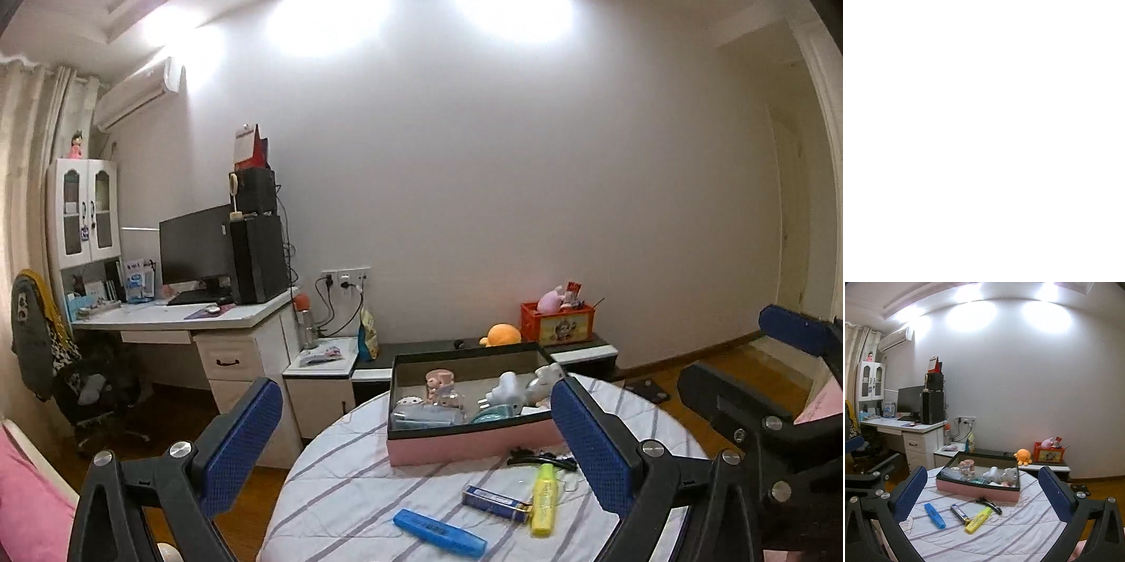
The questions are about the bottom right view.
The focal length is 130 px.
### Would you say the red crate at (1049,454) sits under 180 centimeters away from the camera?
Yes

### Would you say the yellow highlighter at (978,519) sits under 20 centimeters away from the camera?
No

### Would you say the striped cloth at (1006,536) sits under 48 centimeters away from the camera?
Yes

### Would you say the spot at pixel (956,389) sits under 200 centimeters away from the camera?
Yes

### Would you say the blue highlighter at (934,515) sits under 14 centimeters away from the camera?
No

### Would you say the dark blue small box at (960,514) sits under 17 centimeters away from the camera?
No

